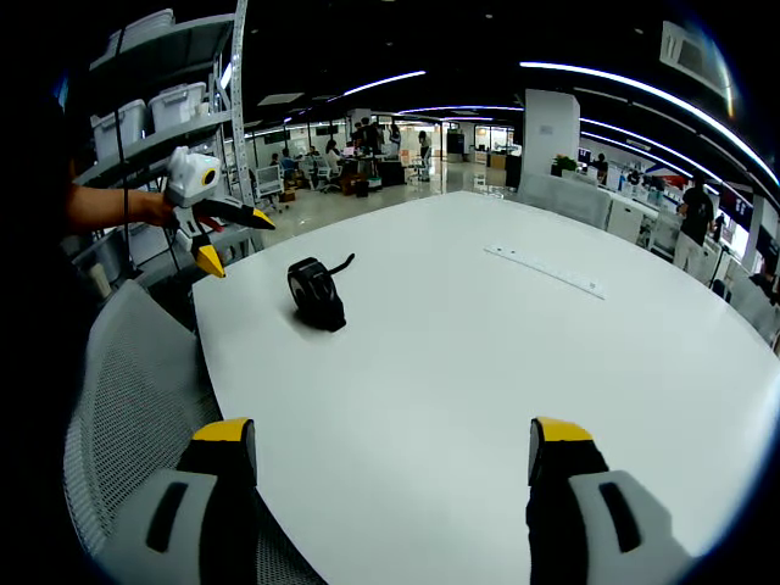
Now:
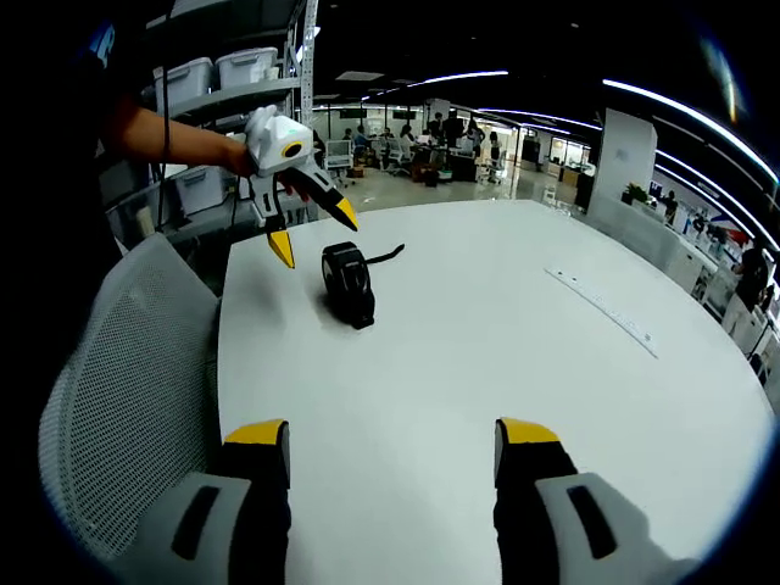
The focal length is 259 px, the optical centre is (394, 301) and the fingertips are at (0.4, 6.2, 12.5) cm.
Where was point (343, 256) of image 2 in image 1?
[308, 270]
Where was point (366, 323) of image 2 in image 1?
[340, 325]
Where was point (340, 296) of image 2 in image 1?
[311, 307]
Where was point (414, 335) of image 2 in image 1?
[384, 327]
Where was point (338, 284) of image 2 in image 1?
[308, 296]
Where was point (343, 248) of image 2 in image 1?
[306, 263]
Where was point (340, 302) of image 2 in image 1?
[313, 312]
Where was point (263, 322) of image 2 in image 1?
[246, 344]
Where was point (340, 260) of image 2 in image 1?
[307, 273]
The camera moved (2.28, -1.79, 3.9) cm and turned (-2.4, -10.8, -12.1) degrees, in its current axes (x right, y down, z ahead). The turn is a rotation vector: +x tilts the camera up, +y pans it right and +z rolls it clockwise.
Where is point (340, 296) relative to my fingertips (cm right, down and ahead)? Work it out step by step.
Same point in image 1: (311, 307)
Lens distortion: too large to triangulate
Depth by eye ≈ 30.5 cm
Right of the camera = (x - centre x) · depth / focal length = (340 - 394) · 30.5 / 259 = -6.4 cm
Down from the camera = (y - centre y) · depth / focal length = (296 - 301) · 30.5 / 259 = -0.6 cm
From the fingertips = (right, down, depth) - fingertips = (-6.4, -0.6, 30.5) - (0.4, 6.2, 12.5) = (-6.8, -6.8, 18.0) cm
Is that point where the fingertips would close? no
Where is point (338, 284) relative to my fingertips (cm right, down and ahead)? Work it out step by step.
Same point in image 1: (308, 296)
Lens distortion: too large to triangulate
Depth by eye ≈ 29.9 cm
Right of the camera = (x - centre x) · depth / focal length = (338 - 394) · 29.9 / 259 = -6.5 cm
Down from the camera = (y - centre y) · depth / focal length = (284 - 301) · 29.9 / 259 = -2.0 cm
From the fingertips = (right, down, depth) - fingertips = (-6.5, -2.0, 29.9) - (0.4, 6.2, 12.5) = (-6.9, -8.2, 17.4) cm
Is that point where the fingertips would close? no
